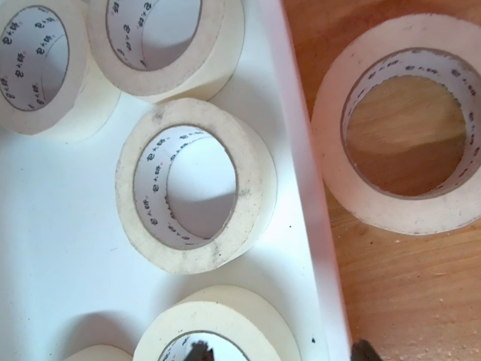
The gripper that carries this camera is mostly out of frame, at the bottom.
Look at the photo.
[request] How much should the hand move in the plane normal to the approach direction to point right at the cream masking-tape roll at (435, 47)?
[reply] 85 millimetres to the right, 82 millimetres up
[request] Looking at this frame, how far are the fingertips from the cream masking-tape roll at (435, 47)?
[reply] approx 168 millimetres
